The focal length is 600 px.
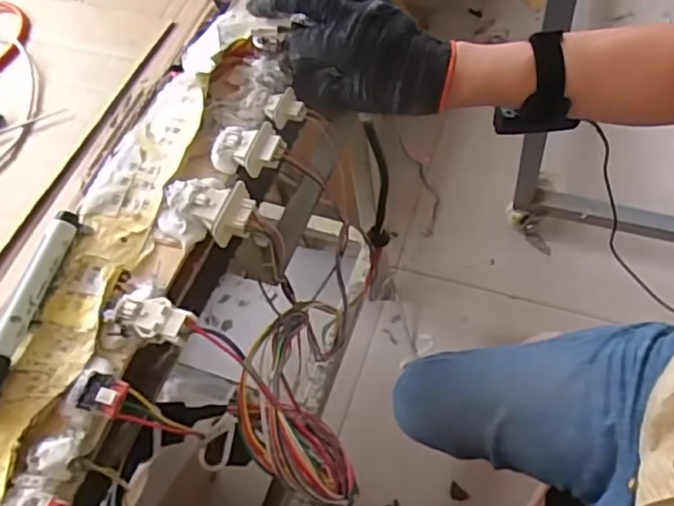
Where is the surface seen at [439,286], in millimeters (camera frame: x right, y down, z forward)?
(217, 67, 1233)

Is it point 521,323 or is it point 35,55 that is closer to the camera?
point 35,55

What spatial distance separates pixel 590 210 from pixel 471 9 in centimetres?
74.3

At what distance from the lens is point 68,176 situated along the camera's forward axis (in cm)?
46.8

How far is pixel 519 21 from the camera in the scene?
151.0cm

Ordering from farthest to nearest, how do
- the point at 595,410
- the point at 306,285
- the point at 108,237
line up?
1. the point at 306,285
2. the point at 595,410
3. the point at 108,237

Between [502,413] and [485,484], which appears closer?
[502,413]

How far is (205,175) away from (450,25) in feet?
4.13

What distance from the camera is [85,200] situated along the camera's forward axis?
44.5 centimetres

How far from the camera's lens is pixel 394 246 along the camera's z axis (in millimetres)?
1265

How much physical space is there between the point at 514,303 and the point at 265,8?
2.929 feet

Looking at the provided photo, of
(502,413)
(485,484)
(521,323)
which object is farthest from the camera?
(521,323)

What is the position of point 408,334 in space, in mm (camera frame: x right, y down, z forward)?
(147, 157, 1189)

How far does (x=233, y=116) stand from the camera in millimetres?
470

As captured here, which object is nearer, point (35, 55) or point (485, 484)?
point (35, 55)

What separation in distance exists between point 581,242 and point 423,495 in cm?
58.2

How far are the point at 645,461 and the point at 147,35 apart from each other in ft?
1.70

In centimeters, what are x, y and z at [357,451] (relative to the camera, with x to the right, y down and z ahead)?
(4.3, 34.3, 108.3)

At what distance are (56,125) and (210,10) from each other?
0.17 meters

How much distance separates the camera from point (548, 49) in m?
0.44

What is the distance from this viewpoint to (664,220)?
3.442 ft

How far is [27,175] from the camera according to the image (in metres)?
0.47

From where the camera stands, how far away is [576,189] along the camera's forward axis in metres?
1.16
